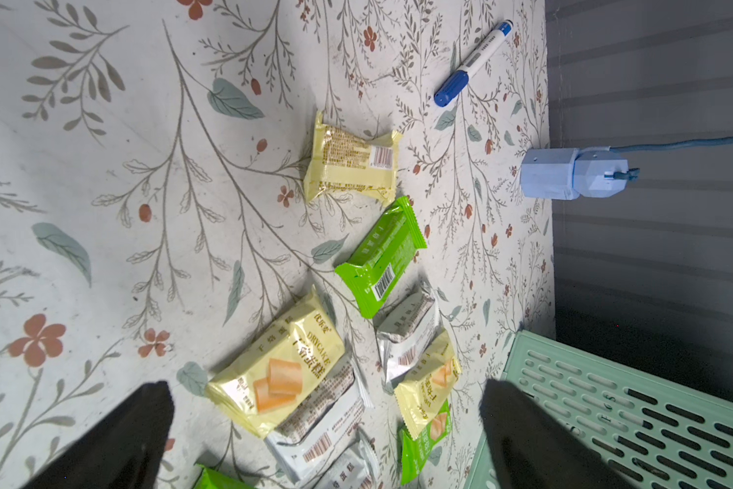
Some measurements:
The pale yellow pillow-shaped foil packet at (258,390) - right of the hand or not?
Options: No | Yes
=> No
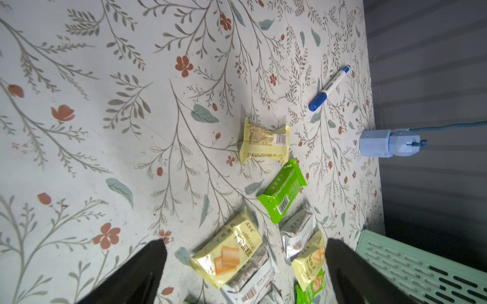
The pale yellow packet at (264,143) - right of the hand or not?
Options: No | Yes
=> Yes
